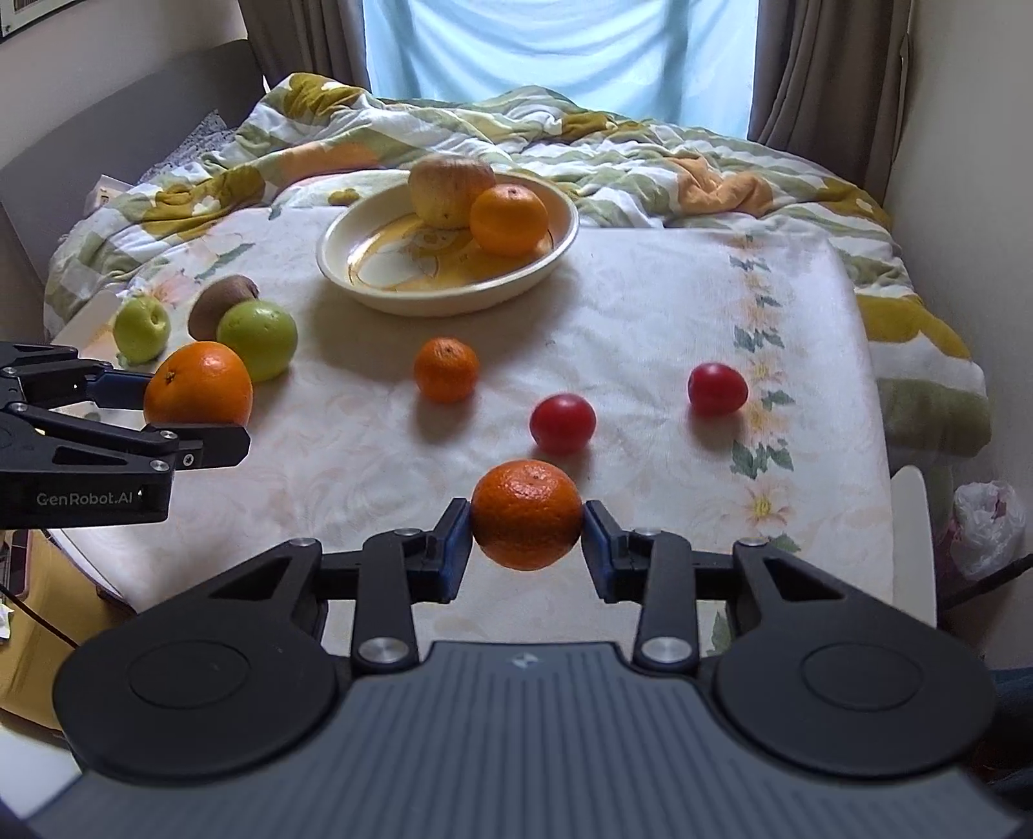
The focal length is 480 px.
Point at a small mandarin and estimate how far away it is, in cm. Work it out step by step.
Pixel: (527, 514)
Edge pixels: (525, 459), (529, 571)
Span in the image = √((529 - 525)² + (571 - 459)²) = 112 px
Real span ≈ 3.2 cm
Depth = focal length · real span / span in the image = 480 · 3.2 / 112 = 13.7 cm
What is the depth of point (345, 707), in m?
0.044
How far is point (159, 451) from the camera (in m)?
0.121
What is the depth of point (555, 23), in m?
1.157
